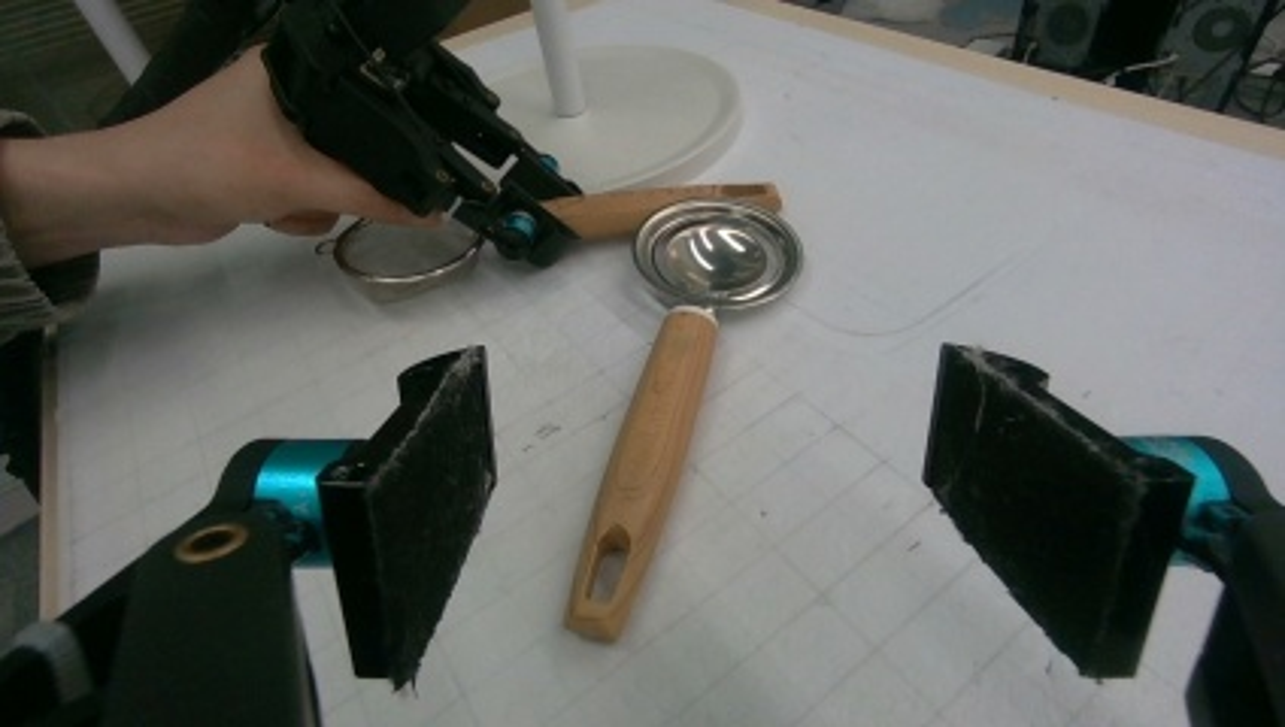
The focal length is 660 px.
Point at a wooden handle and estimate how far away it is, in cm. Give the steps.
Location: (650, 455)
Edge pixels: (611, 461), (674, 483)
Span in the image = √((674 - 611)² + (483 - 461)²) = 67 px
True span ≈ 2.0 cm
Distance = focal length · true span / span in the image = 660 · 2.0 / 67 = 19.7 cm
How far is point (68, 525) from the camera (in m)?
0.238
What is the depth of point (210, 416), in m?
0.268
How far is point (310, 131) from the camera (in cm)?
24.5
